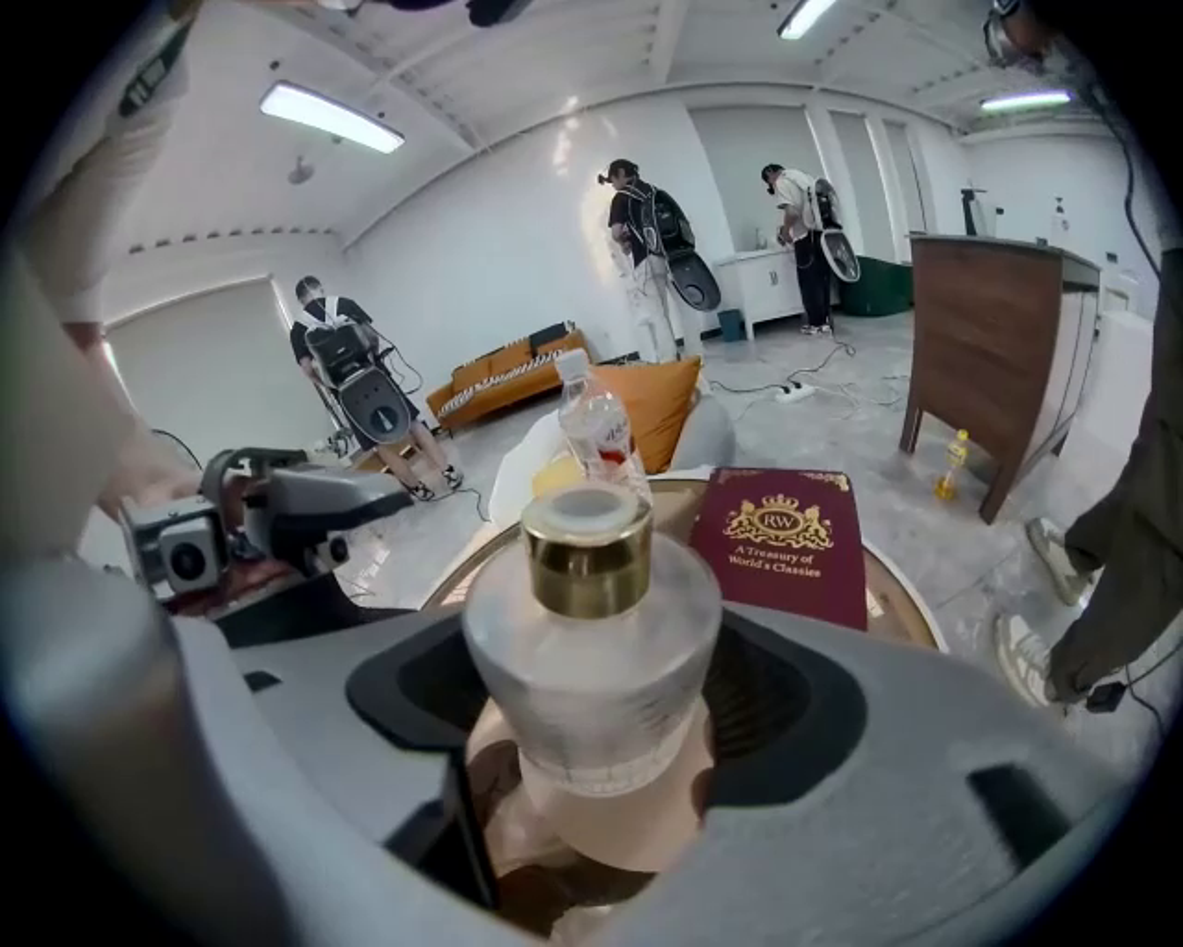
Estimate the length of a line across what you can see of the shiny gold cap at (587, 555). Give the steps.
Physical size ~ 3.3 cm
Endpoints: (587, 483), (587, 618)
Size in the image = 618 - 483 = 135 px
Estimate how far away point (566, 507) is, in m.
0.066
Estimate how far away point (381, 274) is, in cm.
250.3
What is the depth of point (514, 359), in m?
2.910
